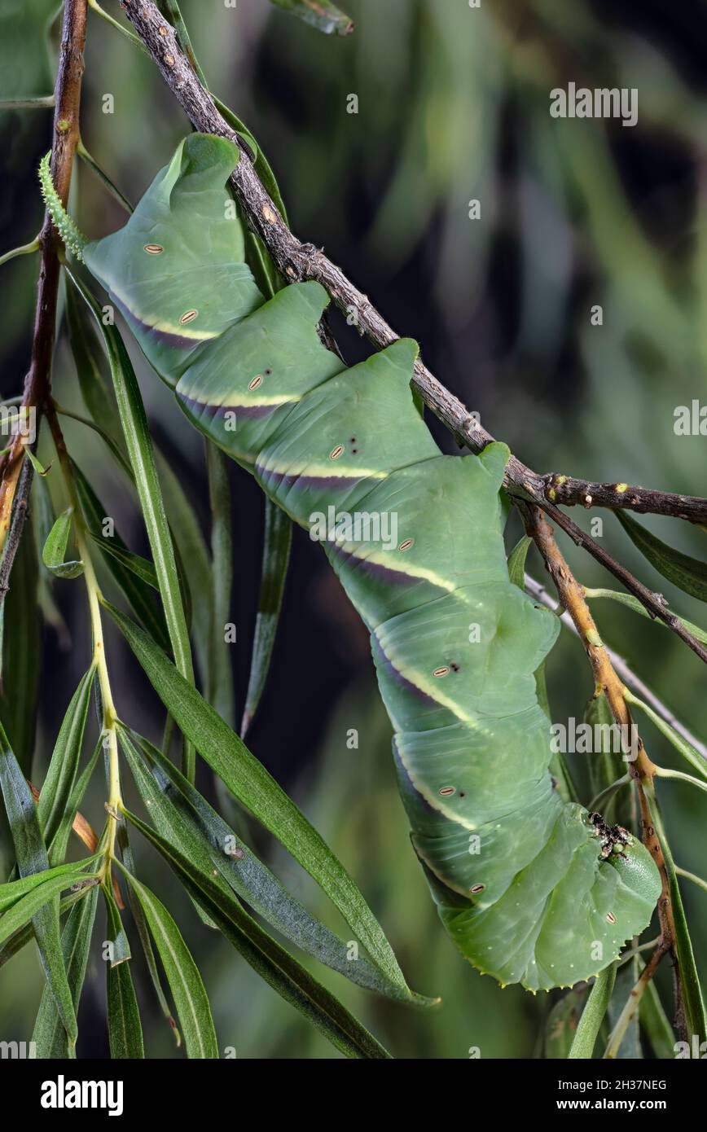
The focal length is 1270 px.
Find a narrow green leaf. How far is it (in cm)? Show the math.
Position in the image: (144, 490)
Opposite edges: (67, 269), (189, 775)
Apparent span = √((189 − 67)² + (775 − 269)²) = 520 px
Actual span ≈ 4.6 cm
Depth = focal length × actual span ÷ apparent span = 1270 × 4.6 ÷ 520 = 11.2 cm
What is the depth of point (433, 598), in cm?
11.3
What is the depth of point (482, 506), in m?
0.114
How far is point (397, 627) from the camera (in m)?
0.114
